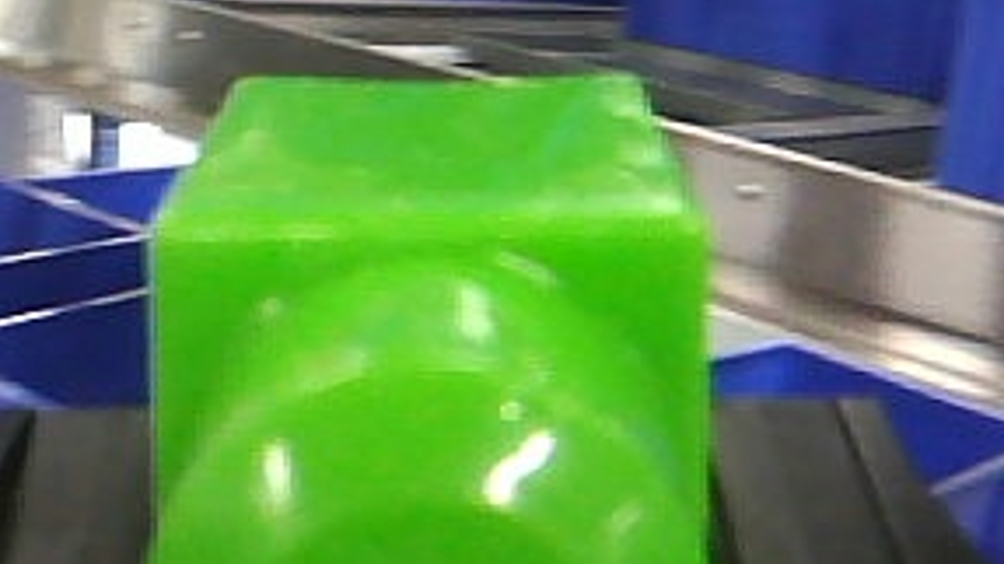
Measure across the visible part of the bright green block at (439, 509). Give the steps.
Physical size ≈ 3.0 cm
Endpoints: (155, 509), (711, 509)
Size in pixels = 711 - 155 = 556 px
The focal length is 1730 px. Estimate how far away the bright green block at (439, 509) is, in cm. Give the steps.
Depth = focal length * physical size / size in pixels = 1730 * 3.0 / 556 = 9.3 cm
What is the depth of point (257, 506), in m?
0.089
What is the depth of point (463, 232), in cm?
9.9
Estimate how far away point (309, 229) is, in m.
0.100
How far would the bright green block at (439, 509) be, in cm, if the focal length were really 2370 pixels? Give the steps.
Depth = focal length * physical size / size in pixels = 2370 * 3.0 / 556 = 12.8 cm
